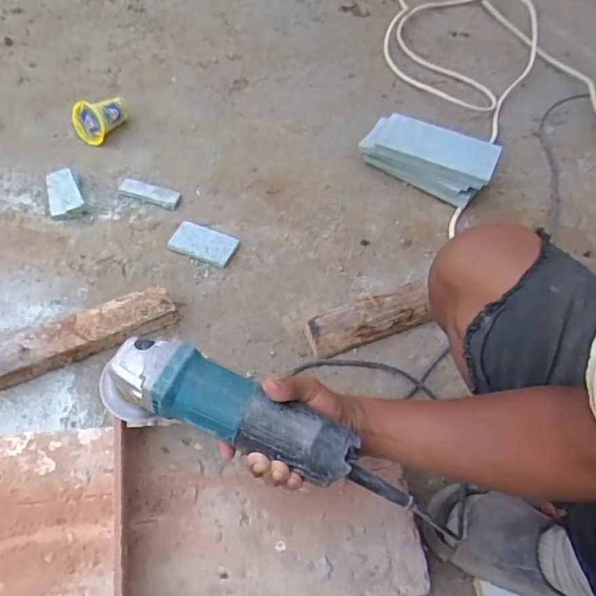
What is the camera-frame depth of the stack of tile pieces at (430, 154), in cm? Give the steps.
Opposite edges: (362, 138), (489, 181)
Real span across the line of sight ~ 23.2 cm
Apparent span = sqrt((489 - 362)**2 + (181 - 138)**2) = 134 px
Focal length ~ 530 px
Distance from the camera = focal length * real span / apparent span = 530 * 23.2 / 134 = 91.8 cm
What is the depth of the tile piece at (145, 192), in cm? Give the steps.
Opposite edges: (120, 184), (179, 203)
Real span across the line of sight ~ 10.4 cm
Apparent span = sqrt((179 - 120)**2 + (203 - 184)**2) = 62 px
Distance from the camera = focal length * real span / apparent span = 530 * 10.4 / 62 = 88.9 cm
